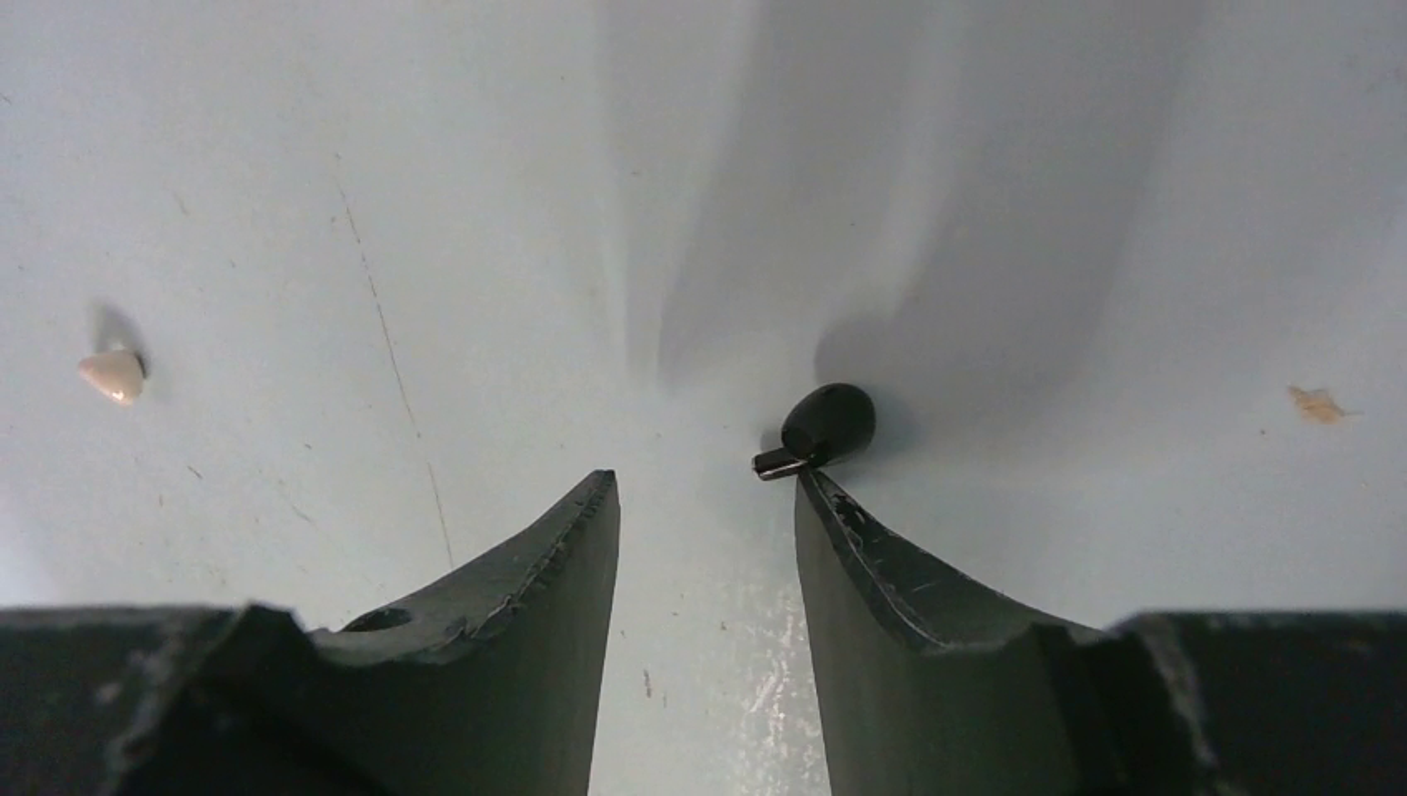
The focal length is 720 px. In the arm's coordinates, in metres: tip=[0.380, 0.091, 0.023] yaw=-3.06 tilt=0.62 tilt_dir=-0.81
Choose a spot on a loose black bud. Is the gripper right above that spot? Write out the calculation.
Loose black bud: pixel (827, 420)
Spot straight below the gripper: (728, 458)
Offset right in the picture ≈ 0.023 m
Offset up in the picture ≈ 0.017 m
Picture right, in the arm's axes = (cos(yaw), sin(yaw)) = (cos(-3.06), sin(-3.06)) = (-0.997, -0.082)
Picture up, in the arm's axes = (-sin(yaw), cos(yaw)) = (0.082, -0.997)
Move = offset right × picture right + offset up × picture up = 0.023 × (-0.997, -0.082) + 0.017 × (0.082, -0.997) = (-0.022, -0.019) m
New position = tip + move = (0.380, 0.091) + (-0.022, -0.019) = (0.358, 0.072) m
Distance to move = √((-0.022)² + (-0.019)²) = 0.029 m
Lined up (within 0.02 m)? 0.029 ≥ 0.02, so no
